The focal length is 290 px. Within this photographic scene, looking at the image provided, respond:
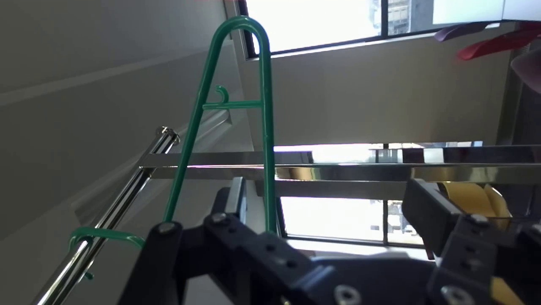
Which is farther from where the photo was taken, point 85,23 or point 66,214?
point 85,23

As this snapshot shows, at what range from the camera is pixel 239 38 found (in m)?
3.494

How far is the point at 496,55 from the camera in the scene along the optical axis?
2.802 meters

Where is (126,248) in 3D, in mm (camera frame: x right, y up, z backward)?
(-705, -488, -1462)

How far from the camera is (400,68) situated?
3.080 meters

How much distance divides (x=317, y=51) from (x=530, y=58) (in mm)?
2362

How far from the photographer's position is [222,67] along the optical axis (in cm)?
238.6

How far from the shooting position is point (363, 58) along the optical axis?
10.341 feet

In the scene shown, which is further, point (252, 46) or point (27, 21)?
point (252, 46)

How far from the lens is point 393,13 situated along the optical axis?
10.033 ft

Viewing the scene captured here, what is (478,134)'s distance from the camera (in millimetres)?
3105

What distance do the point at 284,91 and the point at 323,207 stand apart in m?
1.957

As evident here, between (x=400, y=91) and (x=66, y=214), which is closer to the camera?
(x=66, y=214)

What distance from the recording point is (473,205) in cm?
206.8

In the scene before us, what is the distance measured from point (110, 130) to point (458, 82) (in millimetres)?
3208

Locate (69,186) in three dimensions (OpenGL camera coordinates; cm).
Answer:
(-79.6, -13.7, -116.9)

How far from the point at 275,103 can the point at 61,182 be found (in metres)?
2.759
